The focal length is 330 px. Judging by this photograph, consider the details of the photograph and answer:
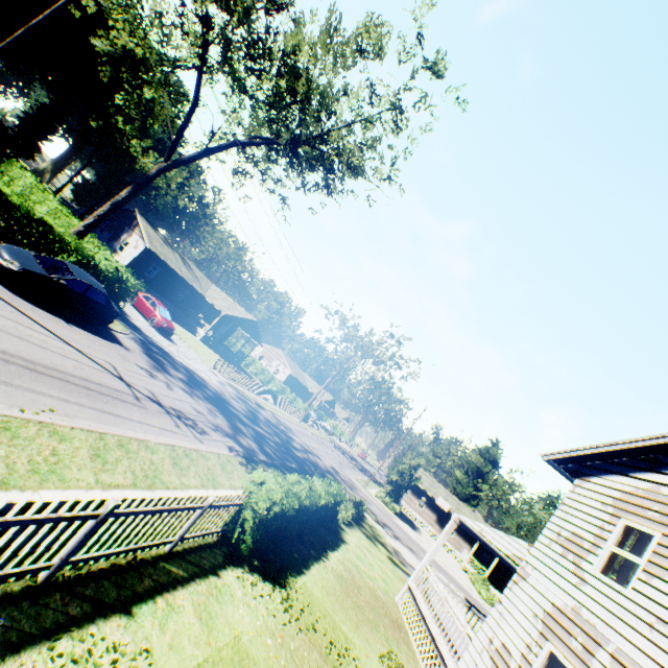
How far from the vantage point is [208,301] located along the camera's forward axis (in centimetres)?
4556

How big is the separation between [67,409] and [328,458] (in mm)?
31450

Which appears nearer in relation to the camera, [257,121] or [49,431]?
[49,431]

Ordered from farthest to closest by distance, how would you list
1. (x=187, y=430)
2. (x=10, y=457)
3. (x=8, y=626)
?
(x=187, y=430) → (x=10, y=457) → (x=8, y=626)

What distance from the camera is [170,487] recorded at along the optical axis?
8461 millimetres

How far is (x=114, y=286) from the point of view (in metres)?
19.7

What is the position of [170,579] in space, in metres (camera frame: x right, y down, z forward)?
(-2.99, 4.50, 6.11)

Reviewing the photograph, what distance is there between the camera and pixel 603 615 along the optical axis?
739cm

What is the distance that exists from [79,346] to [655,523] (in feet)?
58.3

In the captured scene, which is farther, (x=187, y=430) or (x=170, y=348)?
(x=170, y=348)

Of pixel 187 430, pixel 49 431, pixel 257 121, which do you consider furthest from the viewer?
pixel 257 121

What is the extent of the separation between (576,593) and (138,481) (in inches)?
429

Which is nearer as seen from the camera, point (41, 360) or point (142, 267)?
point (41, 360)

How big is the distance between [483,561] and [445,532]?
165 feet

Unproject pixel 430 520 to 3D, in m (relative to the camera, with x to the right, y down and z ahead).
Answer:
(13.88, 26.79, 48.03)

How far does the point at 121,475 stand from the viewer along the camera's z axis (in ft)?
24.4

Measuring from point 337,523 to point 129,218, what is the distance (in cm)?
3900

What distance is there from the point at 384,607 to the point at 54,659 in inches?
476

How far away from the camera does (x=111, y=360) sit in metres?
13.2

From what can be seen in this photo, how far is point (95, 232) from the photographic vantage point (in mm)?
38469

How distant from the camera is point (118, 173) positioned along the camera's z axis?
68.9 m

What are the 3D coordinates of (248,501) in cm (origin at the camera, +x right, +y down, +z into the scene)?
(-209, 412, 821)

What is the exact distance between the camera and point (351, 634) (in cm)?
920
